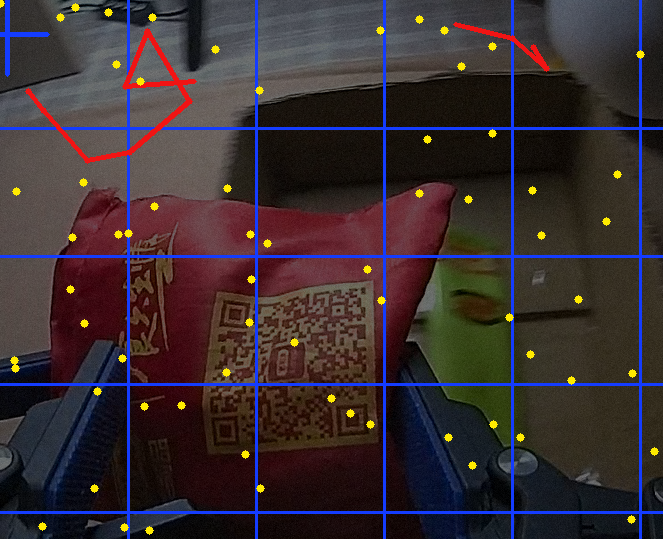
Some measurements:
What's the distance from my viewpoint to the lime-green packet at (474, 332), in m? 0.220m
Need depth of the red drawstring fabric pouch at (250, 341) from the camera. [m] 0.117m
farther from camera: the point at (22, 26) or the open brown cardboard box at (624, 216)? the point at (22, 26)
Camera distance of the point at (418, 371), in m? 0.109m
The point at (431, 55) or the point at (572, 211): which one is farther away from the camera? the point at (431, 55)
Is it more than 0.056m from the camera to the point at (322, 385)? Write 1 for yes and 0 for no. 1
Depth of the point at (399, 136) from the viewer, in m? 0.263m
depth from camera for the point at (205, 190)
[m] 0.316m
